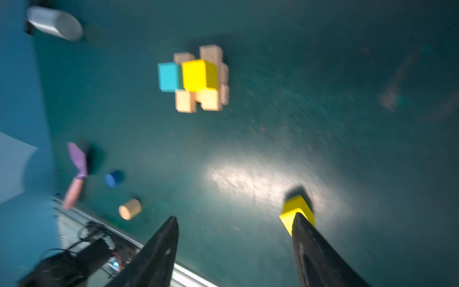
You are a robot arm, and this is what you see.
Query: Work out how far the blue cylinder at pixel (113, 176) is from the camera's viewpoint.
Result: 36.7 cm.
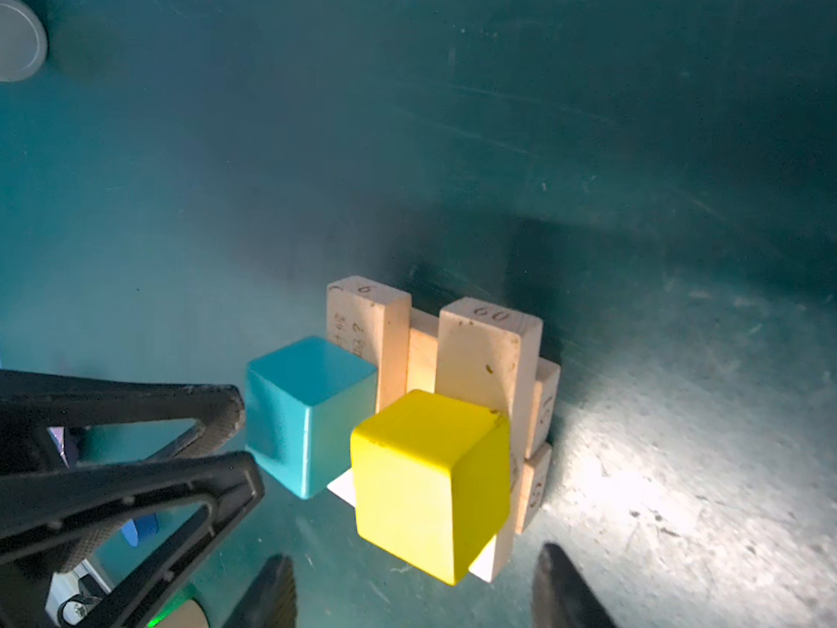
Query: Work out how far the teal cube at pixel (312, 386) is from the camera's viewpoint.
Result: 14.6 cm.
